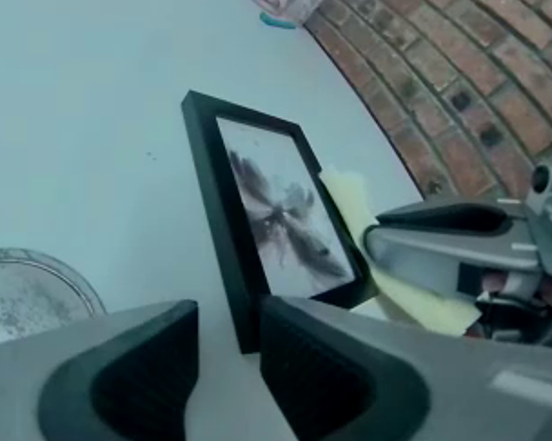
Which is the more faraway one, pixel (68, 2) or pixel (46, 138)?
pixel (68, 2)
how far is it pixel (46, 138) to pixel (247, 227)
roughly 10.4 cm
Pick the nearer of pixel (354, 287) and pixel (434, 40).
pixel (354, 287)
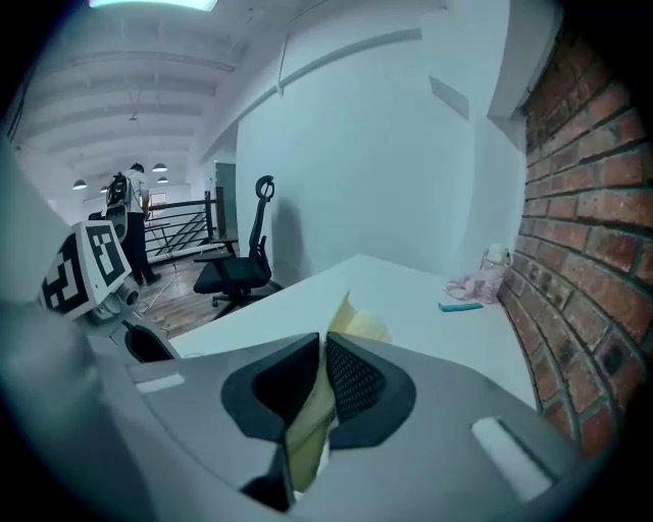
Which is the more faraway one, the cloth located at (351, 324) or pixel (292, 190)?
pixel (292, 190)
how far is it pixel (389, 280) to pixel (349, 326)
roughly 40.7 cm
Pick the nearer of pixel (188, 190) and pixel (249, 174).
pixel (249, 174)
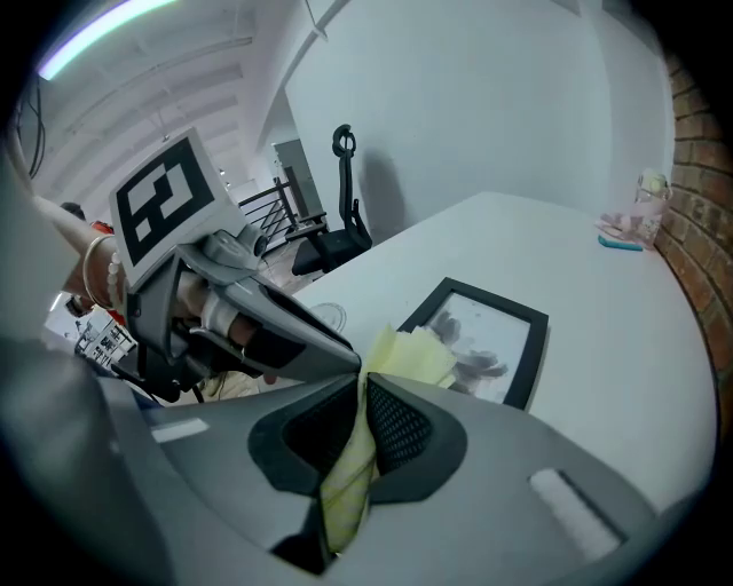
Which is the more faraway one, pixel (393, 358) or pixel (253, 159)?
pixel (253, 159)
how far is it the pale yellow cloth located at (411, 355) to pixel (391, 283)
roughly 11.6 cm
Pick the nearer of the pale yellow cloth located at (411, 355) and pixel (391, 283).
the pale yellow cloth located at (411, 355)
